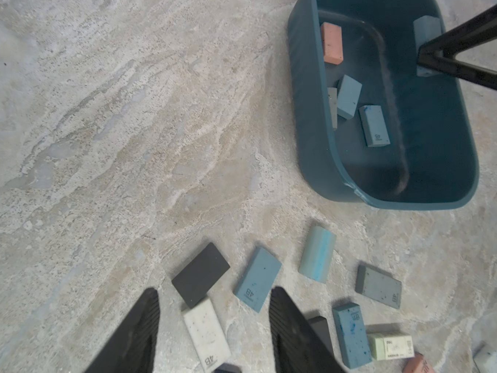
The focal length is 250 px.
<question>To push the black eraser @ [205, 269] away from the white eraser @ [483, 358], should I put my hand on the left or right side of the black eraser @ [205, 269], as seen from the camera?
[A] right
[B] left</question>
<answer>A</answer>
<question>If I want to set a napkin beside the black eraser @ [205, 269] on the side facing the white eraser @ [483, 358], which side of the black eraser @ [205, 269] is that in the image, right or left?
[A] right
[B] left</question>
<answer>A</answer>
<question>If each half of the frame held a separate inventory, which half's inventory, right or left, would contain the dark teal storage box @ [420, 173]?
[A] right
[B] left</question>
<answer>A</answer>
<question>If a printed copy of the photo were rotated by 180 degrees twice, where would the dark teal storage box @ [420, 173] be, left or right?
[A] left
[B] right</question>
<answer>B</answer>
